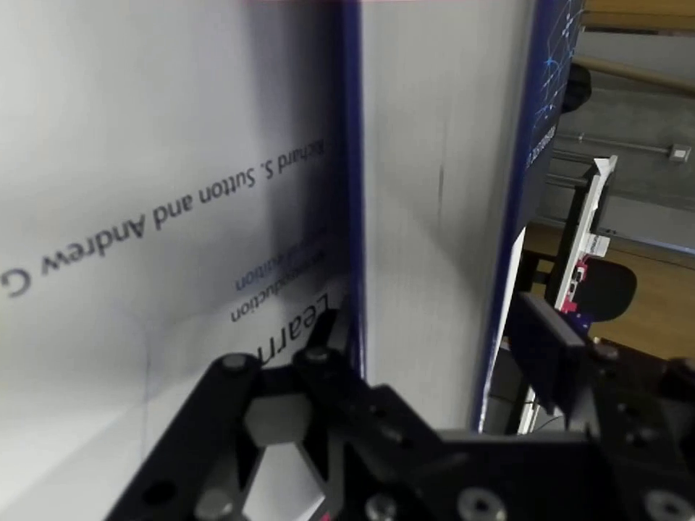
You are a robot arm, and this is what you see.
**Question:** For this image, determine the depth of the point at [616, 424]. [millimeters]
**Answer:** Roughly 92 millimeters.

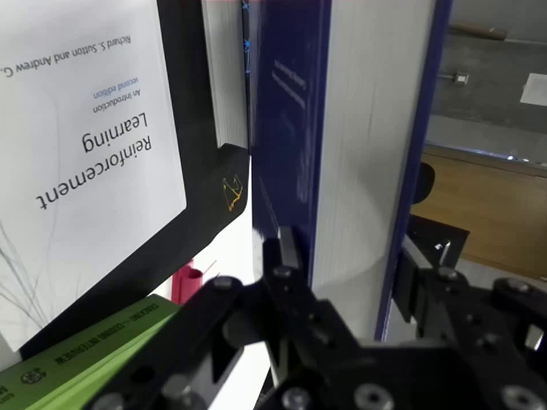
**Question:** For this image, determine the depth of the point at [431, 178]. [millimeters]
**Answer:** Roughly 3270 millimeters.

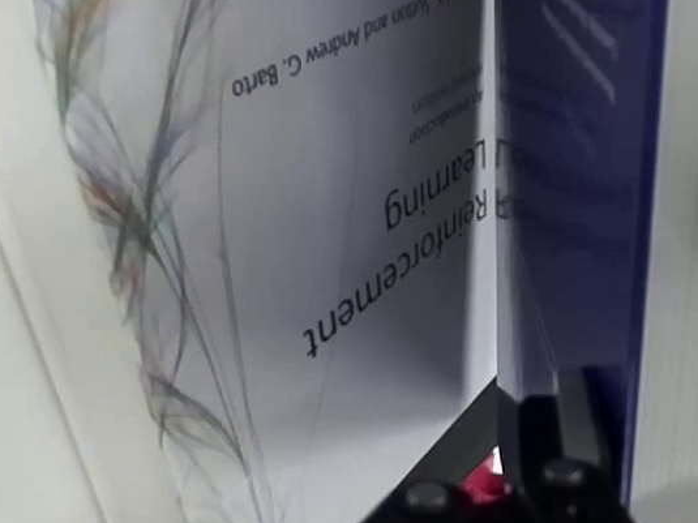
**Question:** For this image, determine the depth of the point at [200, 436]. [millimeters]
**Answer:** Roughly 223 millimeters.

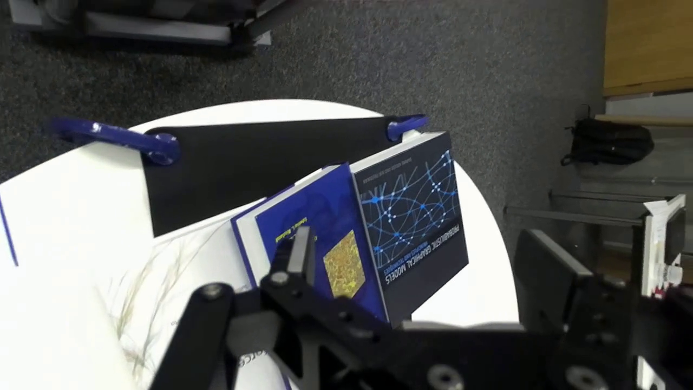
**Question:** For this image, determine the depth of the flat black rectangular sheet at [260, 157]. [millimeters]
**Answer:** Roughly 428 millimeters.

